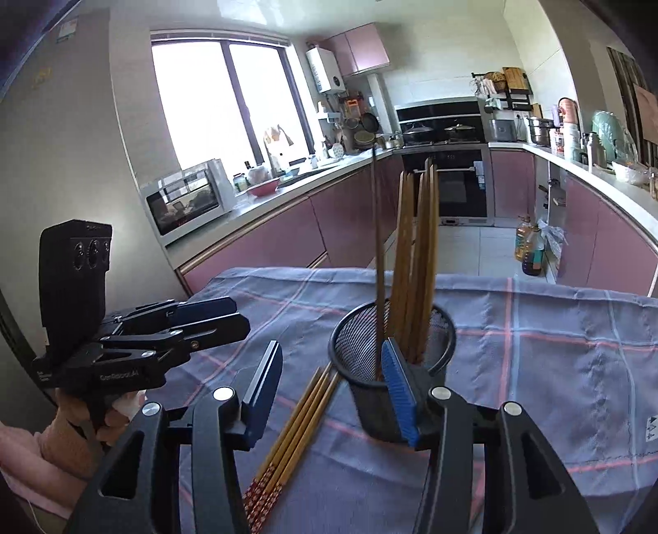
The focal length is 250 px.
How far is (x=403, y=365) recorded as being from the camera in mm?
97

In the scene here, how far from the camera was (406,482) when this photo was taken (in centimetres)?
15.0

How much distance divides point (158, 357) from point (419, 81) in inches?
120.58

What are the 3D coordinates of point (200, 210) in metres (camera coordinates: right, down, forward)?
(-0.527, -0.299, 0.901)

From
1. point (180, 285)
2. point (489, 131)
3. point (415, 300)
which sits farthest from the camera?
point (489, 131)

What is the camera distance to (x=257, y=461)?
19.6 cm

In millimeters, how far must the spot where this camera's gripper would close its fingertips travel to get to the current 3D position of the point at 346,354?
64

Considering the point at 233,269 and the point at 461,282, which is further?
the point at 233,269

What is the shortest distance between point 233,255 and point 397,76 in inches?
106.22

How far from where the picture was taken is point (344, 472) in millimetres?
173

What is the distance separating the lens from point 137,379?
10.2cm

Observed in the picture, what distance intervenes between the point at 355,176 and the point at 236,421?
1732mm

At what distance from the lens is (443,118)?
6.347 ft

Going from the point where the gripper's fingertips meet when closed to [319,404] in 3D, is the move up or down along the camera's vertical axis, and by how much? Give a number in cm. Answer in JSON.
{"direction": "down", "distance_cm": 8.8}

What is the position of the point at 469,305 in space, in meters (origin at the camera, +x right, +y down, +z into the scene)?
(0.181, 0.027, 0.293)

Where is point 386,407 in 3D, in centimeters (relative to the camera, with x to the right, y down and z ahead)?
(3.9, 8.5, 15.7)

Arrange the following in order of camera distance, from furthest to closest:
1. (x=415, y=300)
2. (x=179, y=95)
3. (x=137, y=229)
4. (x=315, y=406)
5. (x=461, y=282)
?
(x=179, y=95) > (x=137, y=229) > (x=461, y=282) > (x=315, y=406) > (x=415, y=300)

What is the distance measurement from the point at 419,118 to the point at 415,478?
2.848 m

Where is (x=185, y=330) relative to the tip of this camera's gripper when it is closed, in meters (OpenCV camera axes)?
(-0.095, -0.007, 0.013)

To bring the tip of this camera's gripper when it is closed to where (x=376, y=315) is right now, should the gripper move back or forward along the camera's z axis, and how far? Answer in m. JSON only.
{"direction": "forward", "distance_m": 0.073}

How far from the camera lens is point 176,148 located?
3.671ft

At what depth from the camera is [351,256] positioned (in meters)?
1.602

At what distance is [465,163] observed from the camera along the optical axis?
5.993ft

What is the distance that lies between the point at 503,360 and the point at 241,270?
566 millimetres

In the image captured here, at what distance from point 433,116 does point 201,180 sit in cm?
234.4

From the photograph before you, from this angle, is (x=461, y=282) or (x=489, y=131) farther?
(x=489, y=131)

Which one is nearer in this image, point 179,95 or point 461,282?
point 461,282
